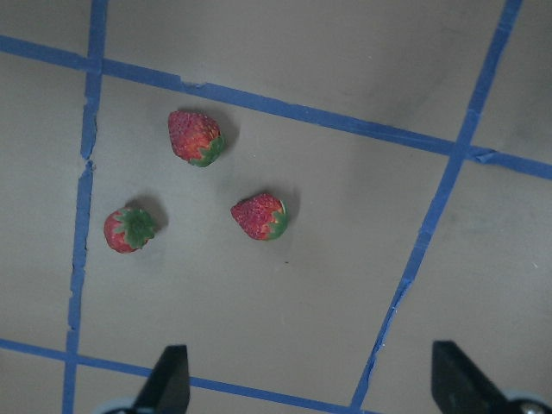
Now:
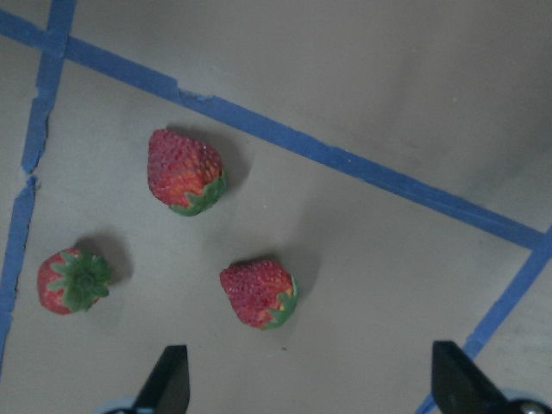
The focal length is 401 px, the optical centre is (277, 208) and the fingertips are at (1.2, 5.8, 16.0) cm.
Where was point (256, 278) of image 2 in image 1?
[255, 204]
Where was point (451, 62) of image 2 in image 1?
[362, 32]
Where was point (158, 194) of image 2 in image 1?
[180, 153]
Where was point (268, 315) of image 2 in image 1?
[267, 227]
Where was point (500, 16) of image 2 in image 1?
out of view
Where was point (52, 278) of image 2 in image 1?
[115, 224]
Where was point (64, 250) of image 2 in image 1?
[118, 209]
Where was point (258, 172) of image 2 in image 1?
[245, 131]
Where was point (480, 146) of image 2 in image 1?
[395, 86]
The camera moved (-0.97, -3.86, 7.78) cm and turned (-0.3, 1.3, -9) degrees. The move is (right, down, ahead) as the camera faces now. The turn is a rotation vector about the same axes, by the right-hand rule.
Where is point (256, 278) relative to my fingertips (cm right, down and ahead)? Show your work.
Match in image 1: (255, 204)
Lens distortion: small
Corrected for the turn = (255, 204) rotated by (0.3, -1.3, 9) degrees = (247, 198)
Parallax in y = 198 - 278 = -80 px
Pixels from centre = 198 - 208 = -10 px
Depth = (focal length · move down - pixels from centre · move ahead) / parallax = (401 · (-3.86) - (-10) · 7.78) / (-80) = (-1547.86 - (-77.8)) / (-80) = -1470.06 / (-80) = 18.4 cm
Right of the camera = (x - centre x) · depth / focal length = (256 - 277) · 18.4 / 401 = -1.0 cm
Down from the camera = (y - centre y) · depth / focal length = (278 - 208) · 18.4 / 401 = 3.2 cm
From the fingertips = (right, down, depth) - fingertips = (-1.0, 3.2, 18.4) - (1.2, 5.8, 16.0) = (-2.2, -2.6, 2.4) cm
Would the fingertips close on that exact spot? no
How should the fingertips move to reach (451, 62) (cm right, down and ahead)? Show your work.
Match in image 1: (362, 32)
Lens distortion: small
Corrected for the turn = (362, 32) rotated by (0.3, -1.3, 9) degrees = (379, 45)
Parallax in x = 379 - 451 = -72 px
Pixels from centre = 379 - 277 = 102 px
Depth = (focal length · move right - pixels from centre · move ahead) / parallax = (401 · (-0.97) - 102 · 7.78) / (-72) = (-388.97 - 793.56) / (-72) = -1182.53 / (-72) = 16.4 cm
Right of the camera = (x - centre x) · depth / focal length = (451 - 277) · 16.4 / 401 = 7.1 cm
Down from the camera = (y - centre y) · depth / focal length = (62 - 208) · 16.4 / 401 = -6.0 cm
From the fingertips = (right, down, depth) - fingertips = (7.1, -6.0, 16.4) - (1.2, 5.8, 16.0) = (5.9, -11.8, 0.4) cm
Would the fingertips close on that exact spot? no
